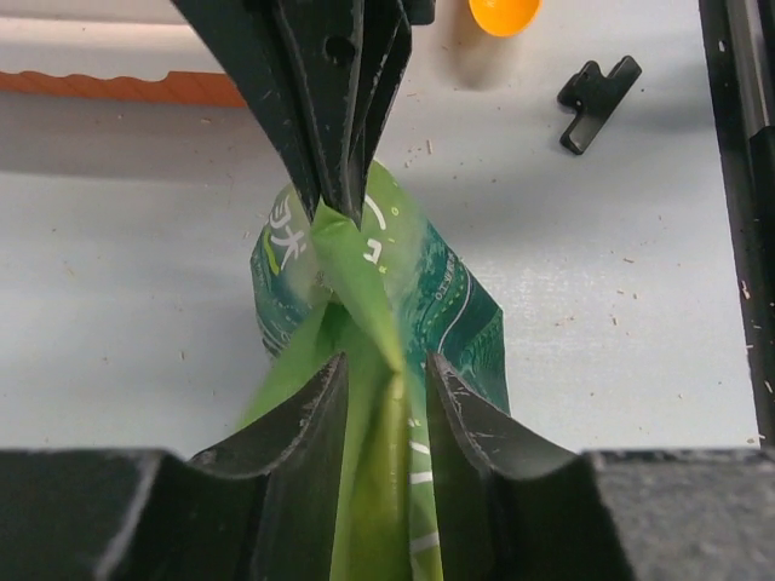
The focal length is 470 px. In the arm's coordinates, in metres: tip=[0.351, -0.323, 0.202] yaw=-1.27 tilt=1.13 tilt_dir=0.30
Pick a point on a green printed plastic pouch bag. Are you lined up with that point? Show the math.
Green printed plastic pouch bag: at (380, 293)
Going straight down, the gripper lands at: (387, 363)
Error right in the image ≈ -0.001 m
Error up in the image ≈ 0.026 m
Image right, in the arm's axes = (cos(yaw), sin(yaw)) = (cos(-1.27), sin(-1.27)) = (0.296, -0.955)
Image up, in the arm's axes = (-sin(yaw), cos(yaw)) = (0.955, 0.296)
Move = error right × image right + error up × image up = -0.001 × (0.296, -0.955) + 0.026 × (0.955, 0.296) = (0.025, 0.009) m
Goal = tip + move = (0.351, -0.323) + (0.025, 0.009) = (0.376, -0.314) m
Length of the move = √(0.025² + 0.009²) = 0.027 m
Lined up (within 0.02 m)? 0.027 ≥ 0.02, so no
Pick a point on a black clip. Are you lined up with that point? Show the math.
Black clip: at (593, 93)
Going straight down, the gripper lands at: (387, 363)
Error right in the image ≈ 0.168 m
Error up in the image ≈ 0.233 m
Image right, in the arm's axes = (cos(yaw), sin(yaw)) = (cos(-1.27), sin(-1.27)) = (0.296, -0.955)
Image up, in the arm's axes = (-sin(yaw), cos(yaw)) = (0.955, 0.296)
Move = error right × image right + error up × image up = 0.168 × (0.296, -0.955) + 0.233 × (0.955, 0.296) = (0.272, -0.091) m
Goal = tip + move = (0.351, -0.323) + (0.272, -0.091) = (0.623, -0.414) m
Length of the move = √(0.272² + (-0.091)²) = 0.287 m
Lined up (within 0.02 m)? 0.287 ≥ 0.02, so no
